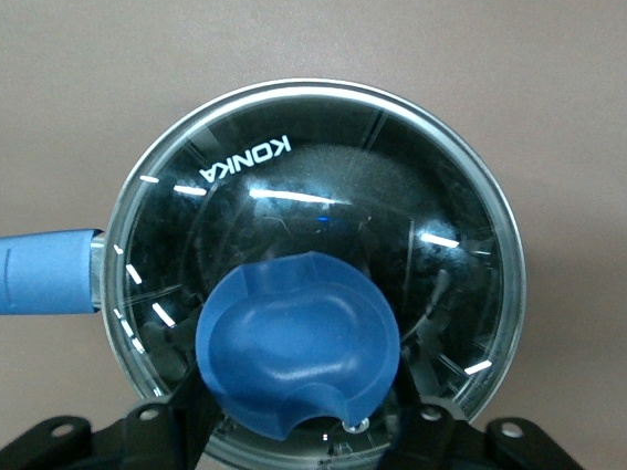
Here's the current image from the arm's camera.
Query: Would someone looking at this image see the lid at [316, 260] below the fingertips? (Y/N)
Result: N
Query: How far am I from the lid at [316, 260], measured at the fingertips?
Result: 57 mm
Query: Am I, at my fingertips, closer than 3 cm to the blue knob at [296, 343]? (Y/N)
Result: N
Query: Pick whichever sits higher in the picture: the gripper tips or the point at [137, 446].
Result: the gripper tips
